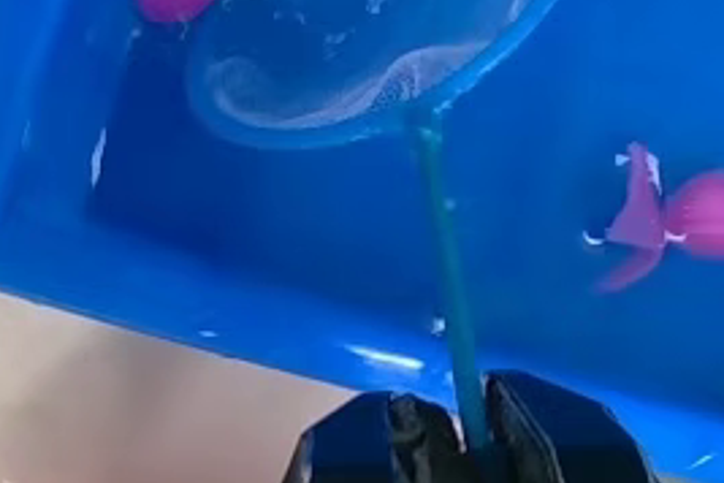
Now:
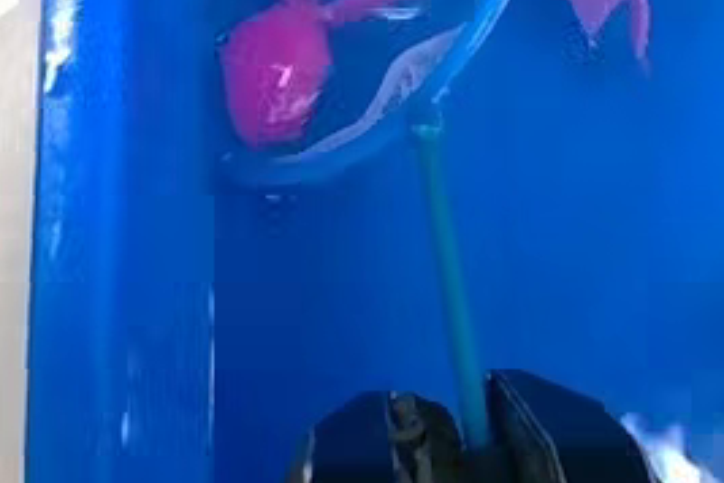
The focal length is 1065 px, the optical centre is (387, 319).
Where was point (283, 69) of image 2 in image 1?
moved
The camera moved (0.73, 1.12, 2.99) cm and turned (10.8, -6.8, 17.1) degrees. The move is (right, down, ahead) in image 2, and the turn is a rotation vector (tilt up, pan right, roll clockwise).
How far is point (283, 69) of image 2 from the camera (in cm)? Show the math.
Same point in image 1: it moved, so can't triangulate
Depth by eye ≈ 16.5 cm
